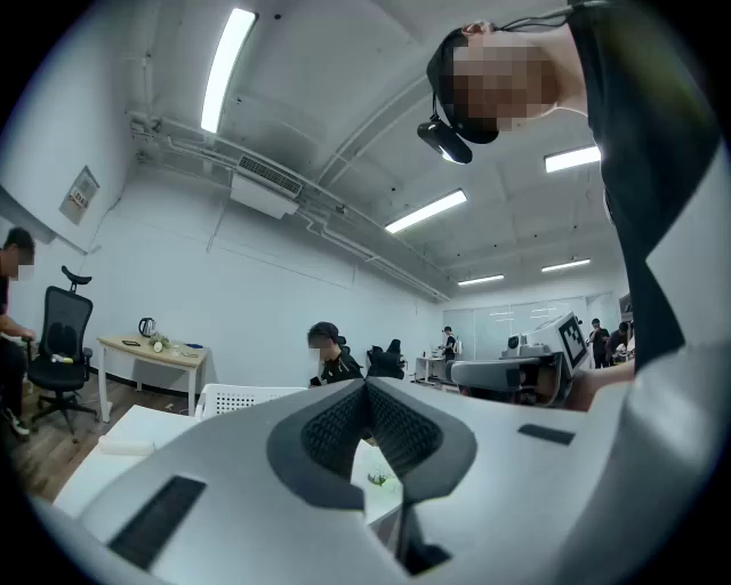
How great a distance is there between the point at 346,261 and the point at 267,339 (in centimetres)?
221.4

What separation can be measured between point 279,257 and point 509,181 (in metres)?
4.213

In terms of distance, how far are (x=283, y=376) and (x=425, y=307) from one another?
4.702 metres

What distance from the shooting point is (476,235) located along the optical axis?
151.09 inches

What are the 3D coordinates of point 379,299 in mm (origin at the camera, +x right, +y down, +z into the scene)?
(338, 187, 4203)

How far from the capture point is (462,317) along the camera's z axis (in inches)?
209.77

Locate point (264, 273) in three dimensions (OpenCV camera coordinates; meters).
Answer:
(-1.629, -0.301, 2.533)

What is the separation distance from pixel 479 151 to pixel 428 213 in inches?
51.38

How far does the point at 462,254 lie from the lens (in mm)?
4795

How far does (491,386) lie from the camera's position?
0.139 metres

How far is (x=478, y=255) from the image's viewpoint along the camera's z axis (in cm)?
451.5

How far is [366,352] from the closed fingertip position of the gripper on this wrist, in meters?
3.809

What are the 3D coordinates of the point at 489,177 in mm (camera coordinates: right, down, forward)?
(2070, -1928, 2215)

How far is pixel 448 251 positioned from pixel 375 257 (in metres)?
2.593

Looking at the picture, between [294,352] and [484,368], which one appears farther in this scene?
[294,352]

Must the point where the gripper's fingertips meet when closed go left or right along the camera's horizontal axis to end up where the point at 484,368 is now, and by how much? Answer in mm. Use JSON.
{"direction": "right", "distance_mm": 113}

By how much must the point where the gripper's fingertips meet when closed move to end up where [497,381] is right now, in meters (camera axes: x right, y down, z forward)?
(0.124, 0.036, 0.028)

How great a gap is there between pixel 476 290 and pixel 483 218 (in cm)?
282.8

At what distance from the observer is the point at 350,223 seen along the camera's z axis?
325.2 cm

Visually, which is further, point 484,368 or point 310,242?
point 310,242

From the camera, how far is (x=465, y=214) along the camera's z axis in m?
3.190

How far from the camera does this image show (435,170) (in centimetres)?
234.1

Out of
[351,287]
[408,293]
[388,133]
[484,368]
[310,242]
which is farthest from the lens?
[408,293]

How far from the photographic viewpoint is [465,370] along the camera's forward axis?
15.6 cm

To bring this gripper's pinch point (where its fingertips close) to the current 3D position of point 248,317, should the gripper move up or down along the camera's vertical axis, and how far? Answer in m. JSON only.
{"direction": "down", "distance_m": 0.320}

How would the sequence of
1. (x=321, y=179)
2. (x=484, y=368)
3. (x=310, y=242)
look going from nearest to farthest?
1. (x=484, y=368)
2. (x=321, y=179)
3. (x=310, y=242)
